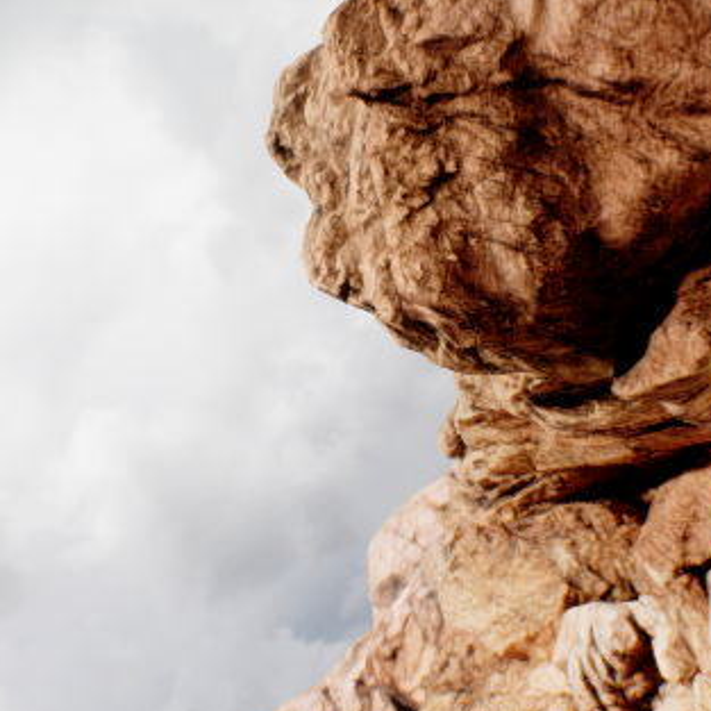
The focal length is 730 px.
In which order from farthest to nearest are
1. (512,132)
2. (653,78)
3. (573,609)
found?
1. (573,609)
2. (512,132)
3. (653,78)

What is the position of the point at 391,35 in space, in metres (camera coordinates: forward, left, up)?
(19.59, -1.04, 8.92)

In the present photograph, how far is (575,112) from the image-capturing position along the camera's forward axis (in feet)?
58.5

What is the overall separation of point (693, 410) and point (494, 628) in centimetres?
5505

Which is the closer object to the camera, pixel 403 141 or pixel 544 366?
pixel 403 141

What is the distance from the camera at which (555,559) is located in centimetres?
6609

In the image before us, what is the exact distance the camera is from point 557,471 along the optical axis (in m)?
61.2

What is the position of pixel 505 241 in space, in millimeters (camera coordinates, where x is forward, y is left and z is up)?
(19380, -3984, 3095)

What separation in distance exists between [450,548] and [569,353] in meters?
56.9

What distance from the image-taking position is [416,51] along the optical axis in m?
19.1

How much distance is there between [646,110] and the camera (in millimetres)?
16703

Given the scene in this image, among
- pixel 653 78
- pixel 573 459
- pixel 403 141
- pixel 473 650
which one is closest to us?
pixel 653 78

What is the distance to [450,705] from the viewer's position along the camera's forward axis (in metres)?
76.0

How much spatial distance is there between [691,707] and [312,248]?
135 ft

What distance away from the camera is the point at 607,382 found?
1693 inches

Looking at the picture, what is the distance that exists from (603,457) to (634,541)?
9.43 meters

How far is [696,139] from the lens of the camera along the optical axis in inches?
648

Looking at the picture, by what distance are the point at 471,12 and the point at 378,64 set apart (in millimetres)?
2869

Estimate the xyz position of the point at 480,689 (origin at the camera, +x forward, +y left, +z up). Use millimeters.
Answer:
(76416, -12453, -33012)

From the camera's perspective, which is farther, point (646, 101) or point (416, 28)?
point (416, 28)

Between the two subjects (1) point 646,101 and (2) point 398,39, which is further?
(2) point 398,39

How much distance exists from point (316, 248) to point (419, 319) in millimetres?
6062

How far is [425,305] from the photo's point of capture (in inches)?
826
